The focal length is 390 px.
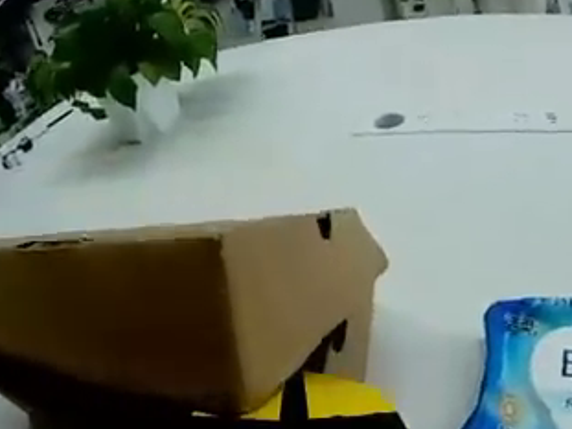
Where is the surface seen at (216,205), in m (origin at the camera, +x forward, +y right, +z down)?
(0.443, -0.081, -0.011)

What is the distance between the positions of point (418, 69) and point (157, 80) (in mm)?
434

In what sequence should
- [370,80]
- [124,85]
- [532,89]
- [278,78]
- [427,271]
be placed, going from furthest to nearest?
1. [278,78]
2. [370,80]
3. [124,85]
4. [532,89]
5. [427,271]

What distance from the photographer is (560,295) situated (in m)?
0.220

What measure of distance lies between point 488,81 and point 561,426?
19.36 inches

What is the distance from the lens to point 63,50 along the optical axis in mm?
522

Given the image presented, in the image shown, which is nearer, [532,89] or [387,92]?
[532,89]

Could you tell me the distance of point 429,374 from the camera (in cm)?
21.7

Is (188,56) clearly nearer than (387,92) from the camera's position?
No

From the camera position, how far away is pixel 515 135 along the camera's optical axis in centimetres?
37.4

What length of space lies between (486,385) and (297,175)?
1.039ft

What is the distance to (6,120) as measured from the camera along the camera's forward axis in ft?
14.134

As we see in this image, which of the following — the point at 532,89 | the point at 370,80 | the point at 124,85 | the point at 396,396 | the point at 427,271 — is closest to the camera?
the point at 396,396

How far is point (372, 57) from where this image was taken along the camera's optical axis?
68.7 cm

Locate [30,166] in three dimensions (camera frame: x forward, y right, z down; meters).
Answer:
(0.896, -0.707, -0.128)

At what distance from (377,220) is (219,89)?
581 mm

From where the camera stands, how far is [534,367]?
0.163 metres

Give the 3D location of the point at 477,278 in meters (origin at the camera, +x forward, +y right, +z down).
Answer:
(0.259, 0.141, 0.048)

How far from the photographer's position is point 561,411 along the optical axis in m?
0.138

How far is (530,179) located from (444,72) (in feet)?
0.990

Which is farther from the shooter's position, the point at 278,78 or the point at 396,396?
the point at 278,78

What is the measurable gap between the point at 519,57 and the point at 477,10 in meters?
2.309

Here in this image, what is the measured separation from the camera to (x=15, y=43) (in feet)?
14.636
